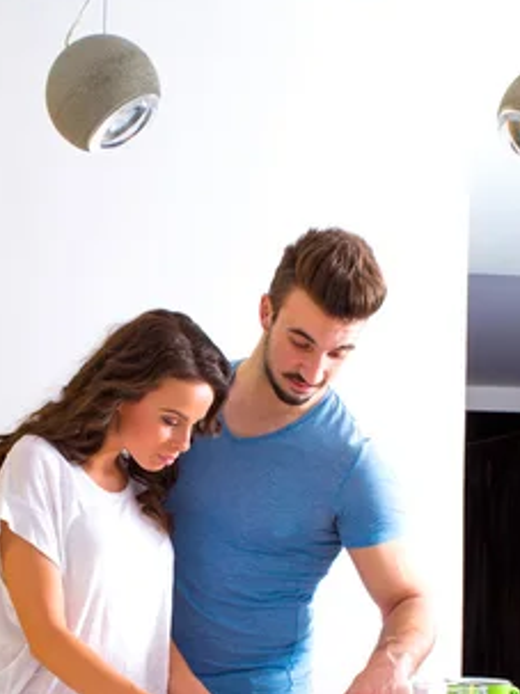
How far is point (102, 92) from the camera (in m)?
2.312
